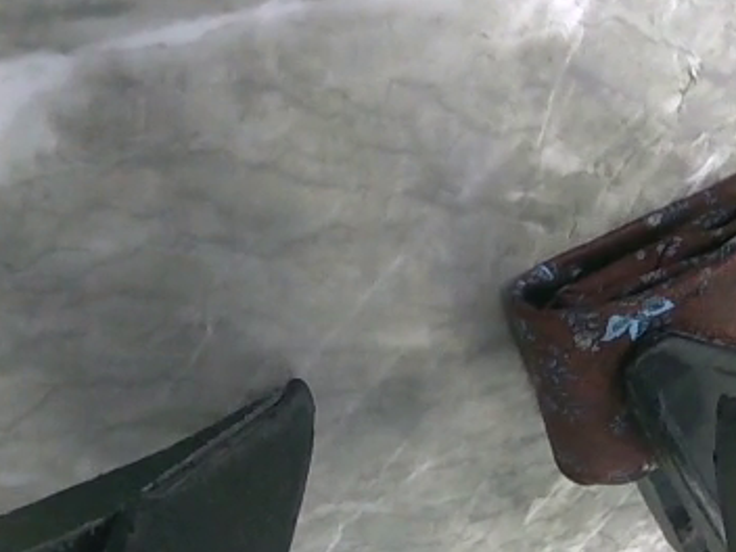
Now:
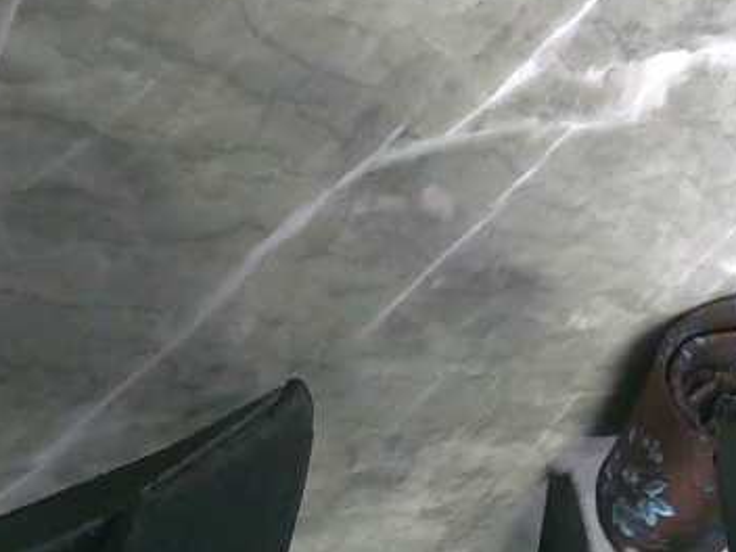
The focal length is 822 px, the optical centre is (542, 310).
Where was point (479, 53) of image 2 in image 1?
out of view
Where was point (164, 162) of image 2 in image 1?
out of view
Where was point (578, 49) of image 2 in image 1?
out of view
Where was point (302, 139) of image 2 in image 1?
out of view
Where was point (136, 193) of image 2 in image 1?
out of view
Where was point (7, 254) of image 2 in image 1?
out of view
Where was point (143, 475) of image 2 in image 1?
on the gripper
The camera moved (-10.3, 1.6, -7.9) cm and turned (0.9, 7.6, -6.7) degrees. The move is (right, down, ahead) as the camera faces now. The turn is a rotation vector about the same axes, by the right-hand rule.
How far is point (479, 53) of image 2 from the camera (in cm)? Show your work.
Match in image 1: out of view, so can't triangulate
Estimated depth ≈ 14.3 cm
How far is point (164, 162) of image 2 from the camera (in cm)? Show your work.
Match in image 1: out of view, so can't triangulate
Estimated depth ≈ 12.0 cm
